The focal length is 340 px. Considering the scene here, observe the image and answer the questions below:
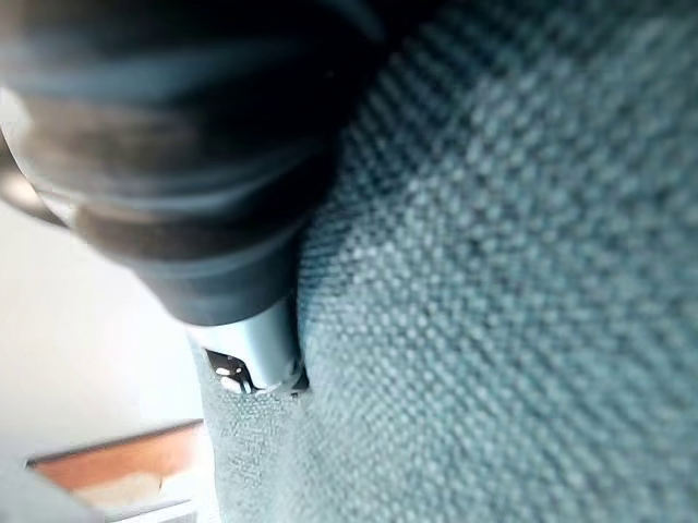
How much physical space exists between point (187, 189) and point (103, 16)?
0.95 inches

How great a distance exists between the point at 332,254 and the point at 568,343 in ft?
0.129

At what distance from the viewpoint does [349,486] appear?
0.282ft

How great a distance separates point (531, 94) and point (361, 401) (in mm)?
65

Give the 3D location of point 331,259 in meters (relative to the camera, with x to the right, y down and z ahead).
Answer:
(-0.001, -0.003, 0.064)

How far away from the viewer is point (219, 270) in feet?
0.241

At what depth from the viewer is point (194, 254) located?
64 millimetres

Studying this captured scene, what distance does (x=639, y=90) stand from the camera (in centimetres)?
3.8

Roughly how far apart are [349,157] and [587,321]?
1.51 inches

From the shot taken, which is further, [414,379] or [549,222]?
[414,379]

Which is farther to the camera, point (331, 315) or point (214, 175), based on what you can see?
point (331, 315)

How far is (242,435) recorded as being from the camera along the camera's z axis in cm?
10.8

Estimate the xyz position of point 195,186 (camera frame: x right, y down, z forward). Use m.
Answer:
(-0.020, -0.013, 0.049)

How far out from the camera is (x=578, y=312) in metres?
0.045

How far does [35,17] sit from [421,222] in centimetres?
5.9

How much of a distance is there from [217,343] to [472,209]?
0.068 meters

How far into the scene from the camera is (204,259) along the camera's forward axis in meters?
0.069

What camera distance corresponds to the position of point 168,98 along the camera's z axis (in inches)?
1.73

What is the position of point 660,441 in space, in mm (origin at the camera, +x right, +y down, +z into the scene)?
(44, 22, 47)

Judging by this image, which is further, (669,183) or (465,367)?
(465,367)

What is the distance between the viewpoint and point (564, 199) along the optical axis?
0.037m
